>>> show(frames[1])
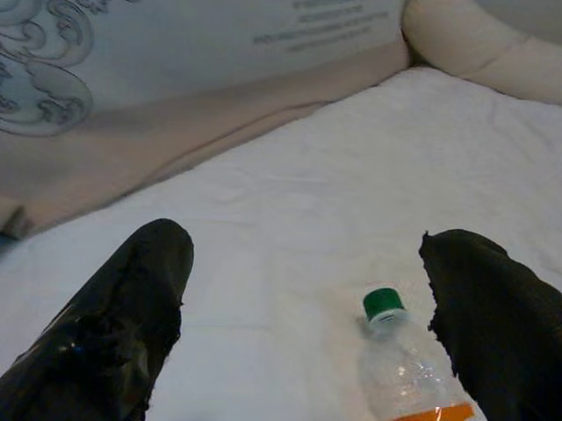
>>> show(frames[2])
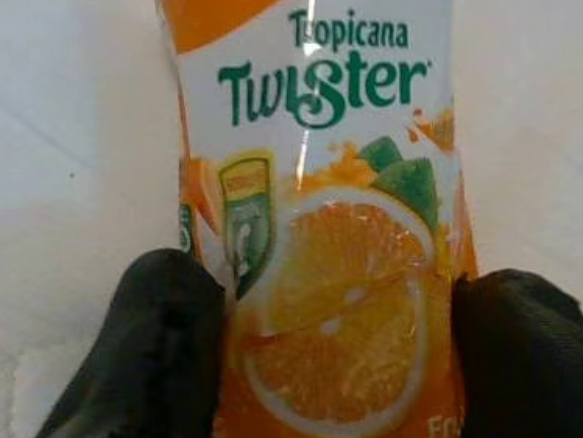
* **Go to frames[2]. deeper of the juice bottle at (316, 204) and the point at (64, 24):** The point at (64, 24).
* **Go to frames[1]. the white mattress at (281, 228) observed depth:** 40.4cm.
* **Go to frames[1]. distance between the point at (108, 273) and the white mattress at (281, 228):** 33.7cm.
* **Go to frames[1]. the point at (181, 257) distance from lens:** 9.3cm.
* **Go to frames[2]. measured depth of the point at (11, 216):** 12.5cm.
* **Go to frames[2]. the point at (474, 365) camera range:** 8.5cm.
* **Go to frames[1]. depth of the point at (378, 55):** 79.2cm.
